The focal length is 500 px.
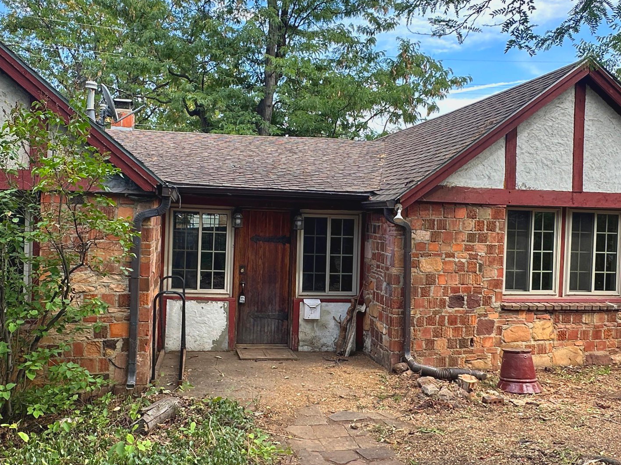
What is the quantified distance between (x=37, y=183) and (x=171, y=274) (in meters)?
3.83

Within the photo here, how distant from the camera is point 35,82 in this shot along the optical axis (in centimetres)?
569

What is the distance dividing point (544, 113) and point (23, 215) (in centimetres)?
778

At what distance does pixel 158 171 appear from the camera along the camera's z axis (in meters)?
8.25

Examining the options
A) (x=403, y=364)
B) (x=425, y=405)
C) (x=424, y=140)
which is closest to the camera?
(x=425, y=405)

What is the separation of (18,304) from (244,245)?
14.5 ft

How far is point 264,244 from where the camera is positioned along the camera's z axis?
9.08 m

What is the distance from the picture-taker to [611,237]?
29.6 ft

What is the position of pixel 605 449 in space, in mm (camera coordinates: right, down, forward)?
(2955, 2193, 5351)

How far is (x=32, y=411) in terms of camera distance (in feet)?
16.2

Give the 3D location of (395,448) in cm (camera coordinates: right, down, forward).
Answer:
(86, 225, 534)

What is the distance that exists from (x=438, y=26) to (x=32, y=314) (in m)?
5.76

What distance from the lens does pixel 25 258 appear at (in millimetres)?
4942

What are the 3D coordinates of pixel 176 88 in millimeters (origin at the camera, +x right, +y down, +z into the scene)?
(-4809, -5119, 17379)

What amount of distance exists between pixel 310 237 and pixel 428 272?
230 cm

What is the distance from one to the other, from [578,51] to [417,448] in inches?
236

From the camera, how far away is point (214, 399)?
6.29m

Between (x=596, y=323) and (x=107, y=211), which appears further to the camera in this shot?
(x=596, y=323)

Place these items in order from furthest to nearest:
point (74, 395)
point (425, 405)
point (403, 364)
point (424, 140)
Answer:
1. point (424, 140)
2. point (403, 364)
3. point (425, 405)
4. point (74, 395)

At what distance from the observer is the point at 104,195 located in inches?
242

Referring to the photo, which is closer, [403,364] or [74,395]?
[74,395]

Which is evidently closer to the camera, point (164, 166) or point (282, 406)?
point (282, 406)

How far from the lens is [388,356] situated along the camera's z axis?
8.03 m
